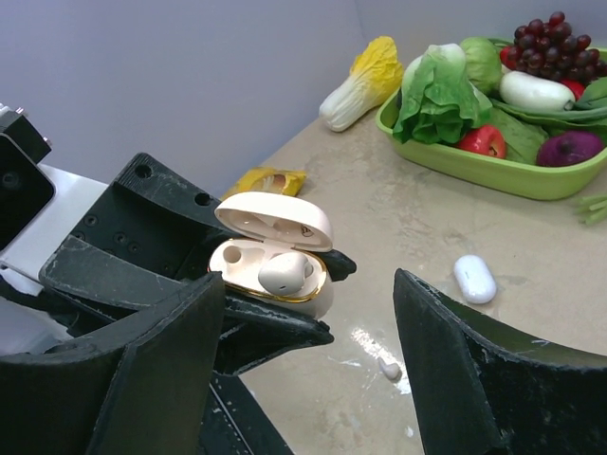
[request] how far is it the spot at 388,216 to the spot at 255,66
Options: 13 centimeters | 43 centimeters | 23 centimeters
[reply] 43 centimeters
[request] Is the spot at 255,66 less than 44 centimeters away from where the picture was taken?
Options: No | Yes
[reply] No
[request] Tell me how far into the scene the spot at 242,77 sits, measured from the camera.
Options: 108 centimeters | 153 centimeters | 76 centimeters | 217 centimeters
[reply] 76 centimeters
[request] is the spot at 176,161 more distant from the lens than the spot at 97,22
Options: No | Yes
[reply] Yes
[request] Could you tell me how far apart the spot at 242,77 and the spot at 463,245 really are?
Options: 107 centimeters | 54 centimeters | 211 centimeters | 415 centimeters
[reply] 54 centimeters
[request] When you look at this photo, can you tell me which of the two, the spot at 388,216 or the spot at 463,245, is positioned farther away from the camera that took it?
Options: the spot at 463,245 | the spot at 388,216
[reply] the spot at 388,216
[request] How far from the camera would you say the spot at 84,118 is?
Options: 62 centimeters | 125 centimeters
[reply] 62 centimeters
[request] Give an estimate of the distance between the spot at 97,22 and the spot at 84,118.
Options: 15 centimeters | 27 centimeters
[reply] 15 centimeters
